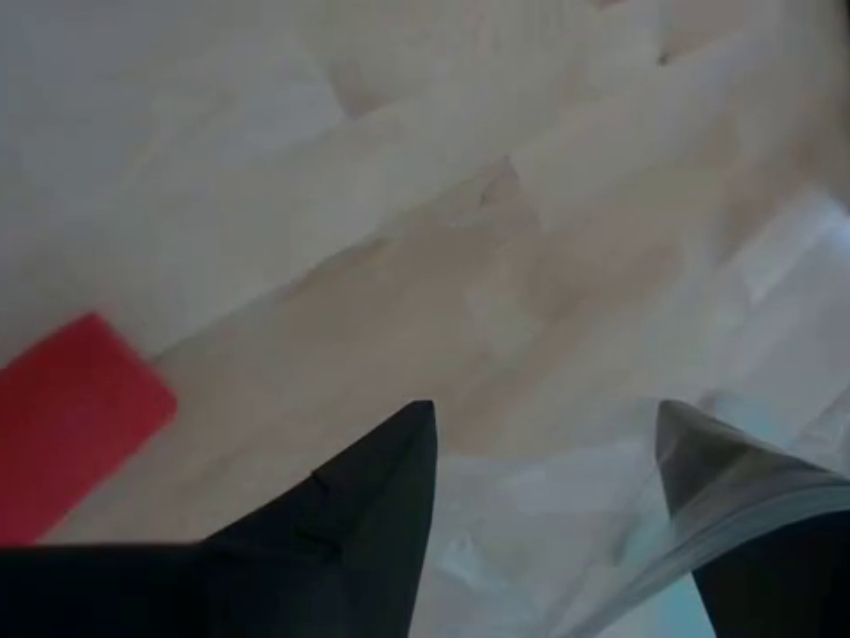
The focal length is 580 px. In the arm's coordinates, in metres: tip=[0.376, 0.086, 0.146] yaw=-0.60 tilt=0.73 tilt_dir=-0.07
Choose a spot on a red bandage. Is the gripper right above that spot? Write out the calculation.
Red bandage: at (38, 435)
Going straight down, the gripper lands at: (293, 364)
Offset right in the picture ≈ -0.079 m
Offset up in the picture ≈ -0.018 m
Picture right, in the arm's axes = (cos(yaw), sin(yaw)) = (cos(-0.60), sin(-0.60)) = (0.825, -0.565)
Picture up, in the arm's axes = (-sin(yaw), cos(yaw)) = (0.565, 0.825)
Move = offset right * picture right + offset up * picture up = -0.079 * (0.825, -0.565) + (-0.018) * (0.565, 0.825) = (-0.075, 0.030) m
Target = tip + move = (0.376, 0.086) + (-0.075, 0.030) = (0.301, 0.116) m
Distance to move = sqrt((-0.075)^2 + 0.030^2) = 0.081 m
Lined up (within 0.02 m)? 0.081 >= 0.02, so no
